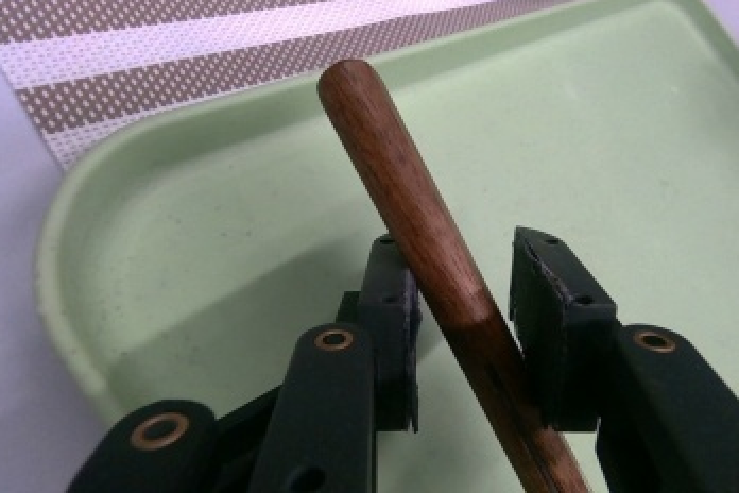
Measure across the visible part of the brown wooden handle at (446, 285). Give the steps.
Real span ~ 1.0 cm
Opposite edges: (426, 297), (479, 269)
Span in pixels = sqrt((479 - 426)**2 + (297 - 269)**2) = 60 px
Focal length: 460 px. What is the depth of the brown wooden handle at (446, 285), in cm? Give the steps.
Depth = focal length * real span / span in pixels = 460 * 1.0 / 60 = 7.7 cm
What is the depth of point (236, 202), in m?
0.11
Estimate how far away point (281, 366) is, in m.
0.10
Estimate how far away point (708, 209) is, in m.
0.22
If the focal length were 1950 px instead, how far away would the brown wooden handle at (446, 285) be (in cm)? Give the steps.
Depth = focal length * real span / span in pixels = 1950 * 1.0 / 60 = 32.5 cm
